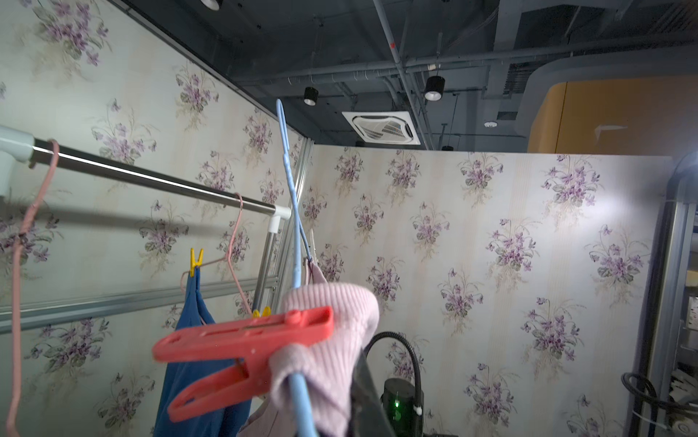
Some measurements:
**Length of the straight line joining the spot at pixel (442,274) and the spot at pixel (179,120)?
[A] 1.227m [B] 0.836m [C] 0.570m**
[B] 0.836m

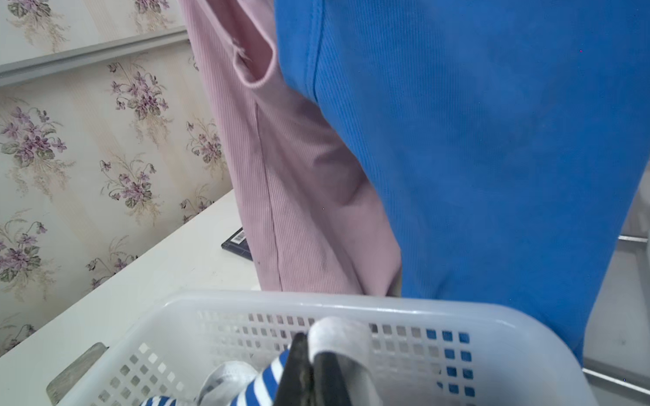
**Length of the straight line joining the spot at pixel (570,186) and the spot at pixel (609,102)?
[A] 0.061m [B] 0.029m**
[A] 0.061m

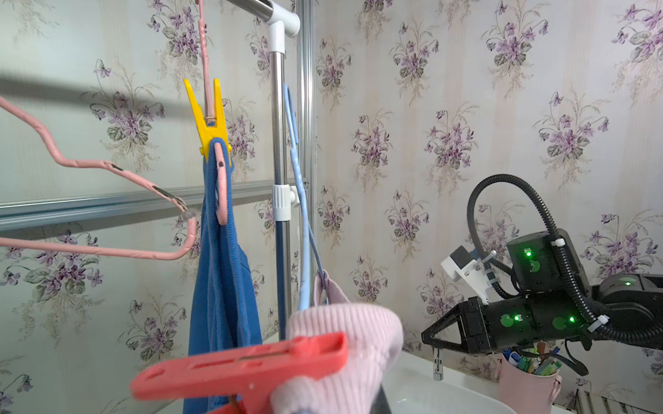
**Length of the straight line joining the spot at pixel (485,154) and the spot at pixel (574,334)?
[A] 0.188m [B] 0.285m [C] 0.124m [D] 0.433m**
[D] 0.433m

